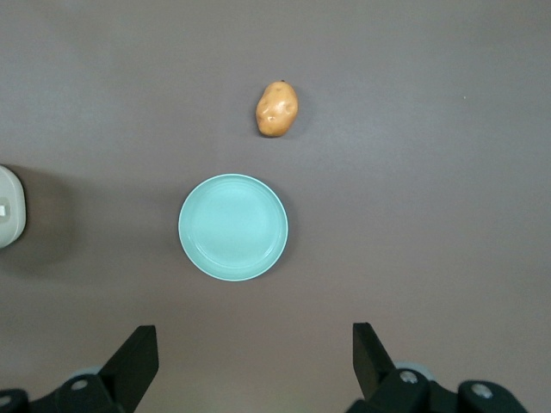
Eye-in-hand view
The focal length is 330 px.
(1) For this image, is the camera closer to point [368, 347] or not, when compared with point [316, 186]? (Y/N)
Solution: Y
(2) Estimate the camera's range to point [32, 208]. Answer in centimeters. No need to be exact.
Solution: 62 cm
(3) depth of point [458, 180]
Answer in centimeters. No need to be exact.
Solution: 60 cm
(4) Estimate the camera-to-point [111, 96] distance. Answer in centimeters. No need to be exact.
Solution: 59 cm
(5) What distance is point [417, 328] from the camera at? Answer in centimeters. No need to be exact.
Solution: 65 cm
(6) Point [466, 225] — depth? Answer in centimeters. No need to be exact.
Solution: 62 cm
